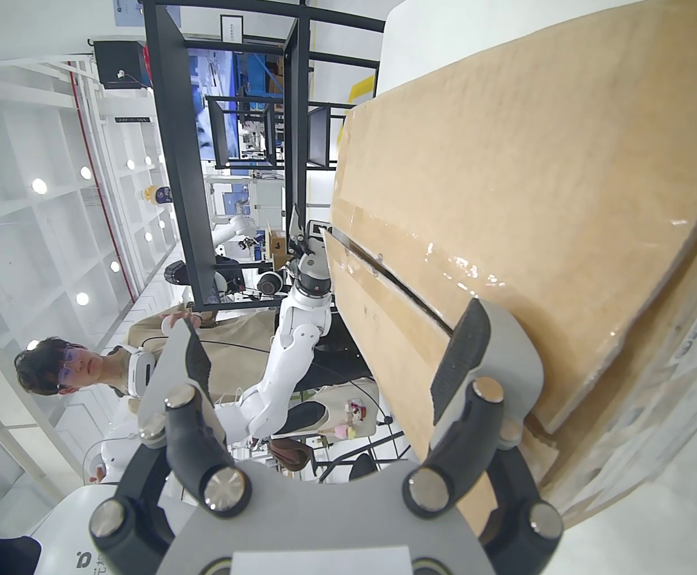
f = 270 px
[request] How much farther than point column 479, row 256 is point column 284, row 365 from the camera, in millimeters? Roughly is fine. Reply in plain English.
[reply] Roughly 433 millimeters farther from the camera.
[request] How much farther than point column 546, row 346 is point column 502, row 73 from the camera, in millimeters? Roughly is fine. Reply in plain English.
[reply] Roughly 24 millimeters farther from the camera.
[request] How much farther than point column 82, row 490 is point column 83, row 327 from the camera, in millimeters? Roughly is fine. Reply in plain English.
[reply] Roughly 4027 millimeters farther from the camera.
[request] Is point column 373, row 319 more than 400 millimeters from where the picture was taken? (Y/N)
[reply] N
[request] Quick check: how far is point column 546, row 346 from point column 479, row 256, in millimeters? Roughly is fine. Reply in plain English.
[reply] Looks like 43 millimeters.
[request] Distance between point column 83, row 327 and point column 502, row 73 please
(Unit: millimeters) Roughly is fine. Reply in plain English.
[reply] Straight line: 6360 millimeters.
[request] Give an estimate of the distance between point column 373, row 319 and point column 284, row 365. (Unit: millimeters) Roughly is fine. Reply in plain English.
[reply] Straight line: 355 millimeters.
